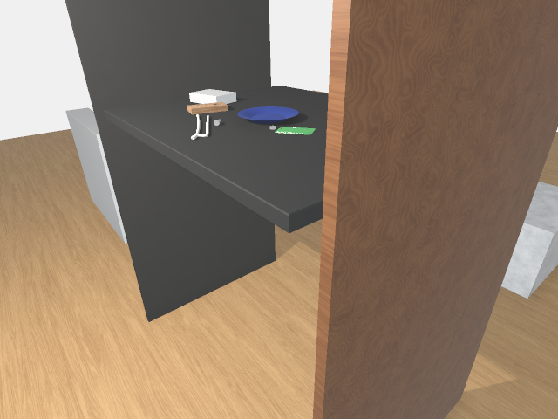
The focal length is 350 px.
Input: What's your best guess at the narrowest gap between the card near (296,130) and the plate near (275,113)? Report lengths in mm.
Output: 18 mm
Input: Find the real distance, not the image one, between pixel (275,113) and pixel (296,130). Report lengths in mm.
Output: 170 mm
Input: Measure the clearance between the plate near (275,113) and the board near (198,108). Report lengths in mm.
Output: 83 mm
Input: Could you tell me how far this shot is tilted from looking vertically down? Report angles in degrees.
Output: 62°
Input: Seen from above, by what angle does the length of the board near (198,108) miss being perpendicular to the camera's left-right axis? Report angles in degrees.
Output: 65°
